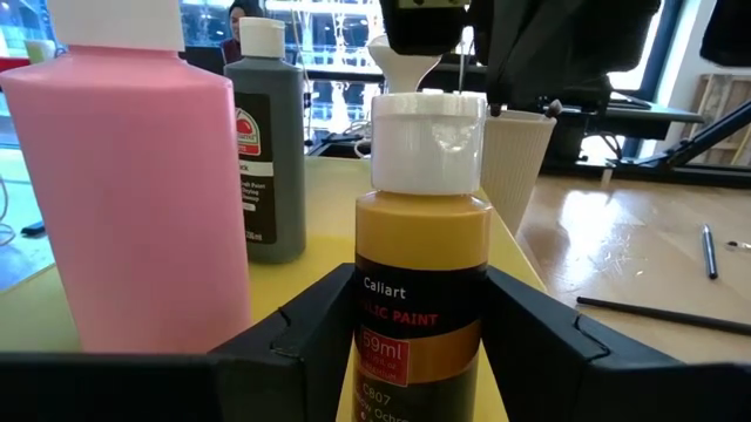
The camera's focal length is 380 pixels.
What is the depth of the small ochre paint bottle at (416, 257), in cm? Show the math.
Actual size ≈ 3.0 cm
Edge pixels: (356, 255), (486, 261)
Size in pixels = √((486 − 356)² + (261 − 255)²) = 130 px
Depth = focal length × actual size ÷ size in pixels = 380 × 3.0 ÷ 130 = 8.8 cm
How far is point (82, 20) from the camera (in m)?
0.092
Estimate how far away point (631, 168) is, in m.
0.553
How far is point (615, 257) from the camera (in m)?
0.312
